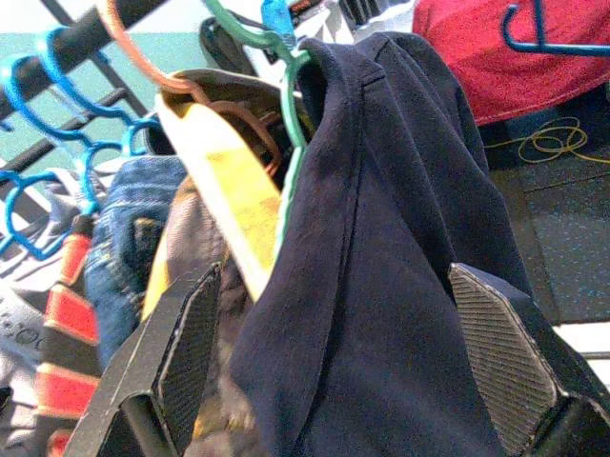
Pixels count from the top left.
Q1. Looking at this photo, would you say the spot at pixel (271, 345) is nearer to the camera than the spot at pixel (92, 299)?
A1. Yep

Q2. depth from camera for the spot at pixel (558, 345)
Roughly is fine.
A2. Looks like 8 cm.

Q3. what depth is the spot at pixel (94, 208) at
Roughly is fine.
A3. 24 cm, roughly.

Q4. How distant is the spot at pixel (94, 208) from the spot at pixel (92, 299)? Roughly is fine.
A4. About 9 cm.

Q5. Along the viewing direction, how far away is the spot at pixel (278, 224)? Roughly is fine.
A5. Maybe 16 cm.

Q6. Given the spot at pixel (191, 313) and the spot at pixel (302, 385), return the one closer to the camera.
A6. That's the spot at pixel (191, 313).

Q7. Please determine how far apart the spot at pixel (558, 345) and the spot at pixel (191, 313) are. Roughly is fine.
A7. The distance is about 8 cm.

